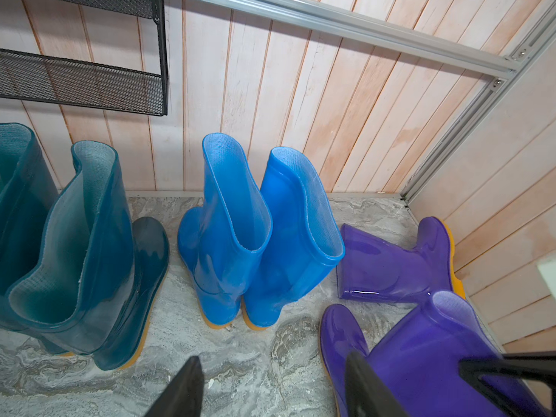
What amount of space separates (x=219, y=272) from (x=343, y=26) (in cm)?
42.5

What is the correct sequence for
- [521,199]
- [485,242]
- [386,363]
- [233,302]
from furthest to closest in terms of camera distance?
[485,242] > [521,199] > [233,302] > [386,363]

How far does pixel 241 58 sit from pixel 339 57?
19.2 cm

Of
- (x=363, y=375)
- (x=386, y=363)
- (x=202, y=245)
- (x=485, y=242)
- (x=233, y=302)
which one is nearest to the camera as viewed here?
(x=363, y=375)

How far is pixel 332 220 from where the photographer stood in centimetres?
27.2

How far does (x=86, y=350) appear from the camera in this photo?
22.6cm

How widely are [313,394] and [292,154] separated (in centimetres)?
35.6

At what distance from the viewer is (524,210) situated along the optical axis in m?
0.588

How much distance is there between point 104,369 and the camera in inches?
12.48

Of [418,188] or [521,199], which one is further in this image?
[418,188]

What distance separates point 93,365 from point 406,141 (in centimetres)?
80.6

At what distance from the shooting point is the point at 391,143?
27.58 inches

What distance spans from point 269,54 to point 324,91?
0.140 metres

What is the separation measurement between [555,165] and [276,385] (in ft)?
2.276

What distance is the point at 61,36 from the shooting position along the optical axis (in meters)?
0.384

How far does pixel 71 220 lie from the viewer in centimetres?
22.3

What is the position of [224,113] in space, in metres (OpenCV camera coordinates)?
(-0.110, -0.179, 0.523)

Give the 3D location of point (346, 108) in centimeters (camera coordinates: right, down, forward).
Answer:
(15.4, -21.2, 59.1)

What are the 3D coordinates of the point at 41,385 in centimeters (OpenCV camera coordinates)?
(-31.6, 22.1, 32.4)

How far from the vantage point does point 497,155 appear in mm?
633

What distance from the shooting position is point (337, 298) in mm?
524

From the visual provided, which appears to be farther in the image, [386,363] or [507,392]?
[386,363]

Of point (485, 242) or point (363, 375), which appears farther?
point (485, 242)
